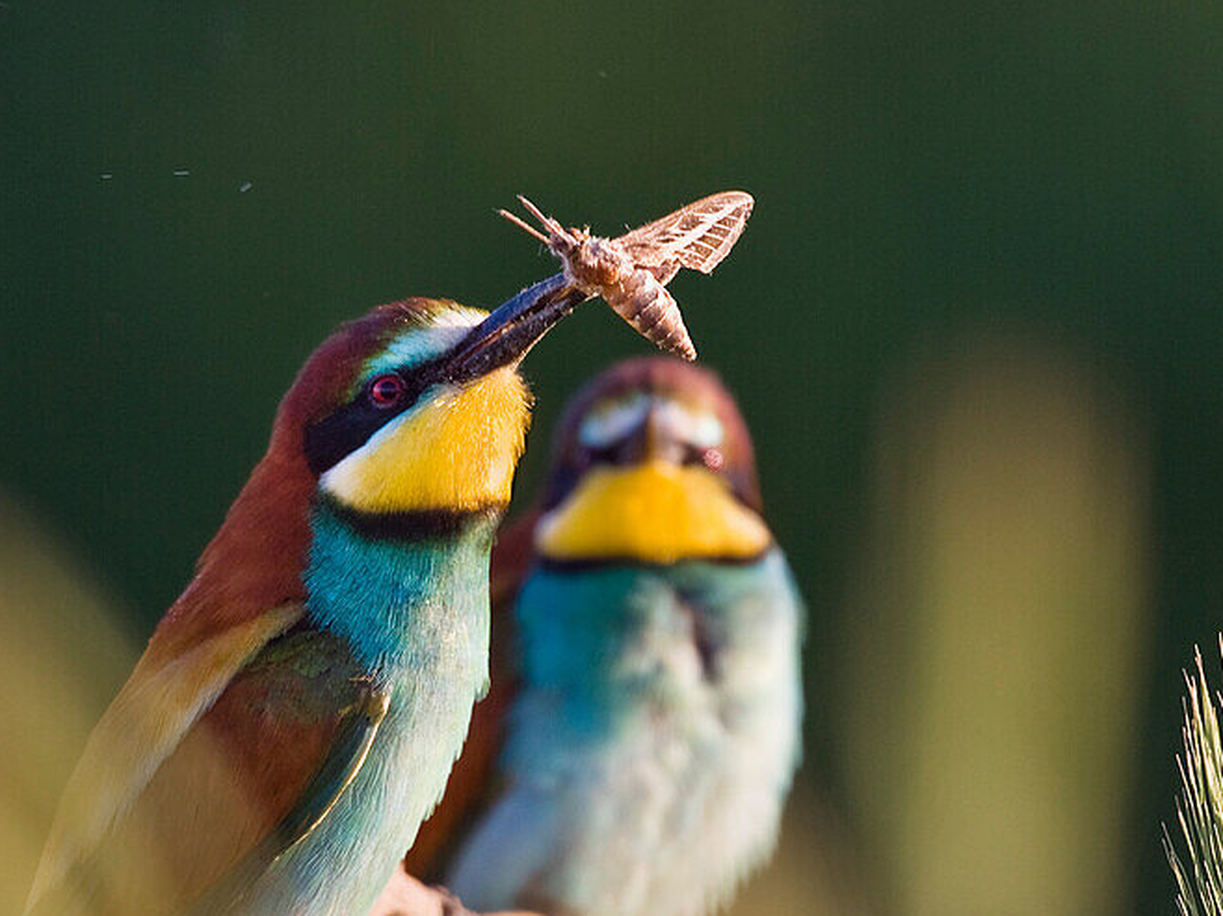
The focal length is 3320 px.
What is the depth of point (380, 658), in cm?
91.3
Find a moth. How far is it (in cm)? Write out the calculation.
Location: (645, 259)
Edge pixels: (504, 218), (727, 253)
Size in pixels = √((727 − 504)² + (253 − 218)²) = 226 px
Physical size ≈ 5.0 cm
Distance = focal length × physical size ÷ size in pixels = 3320 × 5.0 ÷ 226 = 73.5 cm
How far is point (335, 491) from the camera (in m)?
0.899
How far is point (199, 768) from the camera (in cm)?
93.3
